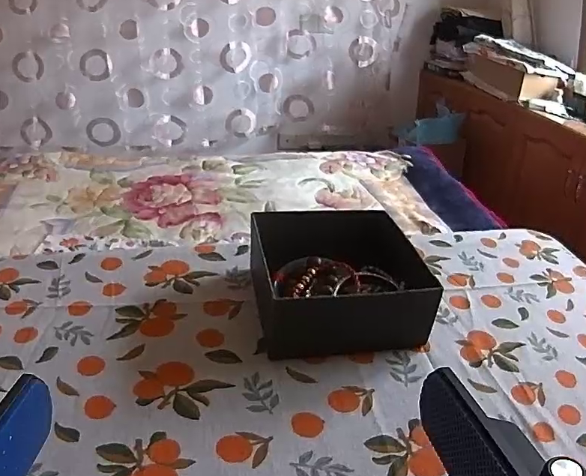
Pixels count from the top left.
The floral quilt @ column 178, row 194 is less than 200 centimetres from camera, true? yes
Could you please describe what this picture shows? An open black box holding beaded bracelets rests on a cloth printed with orange fruit and leaves, with a floral-covered bed and a wooden cabinet behind it.
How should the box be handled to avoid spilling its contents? Keep it upright and level.
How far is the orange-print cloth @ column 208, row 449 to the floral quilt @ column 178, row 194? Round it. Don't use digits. one hundred two centimetres
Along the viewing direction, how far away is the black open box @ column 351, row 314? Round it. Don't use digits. thirty-two centimetres
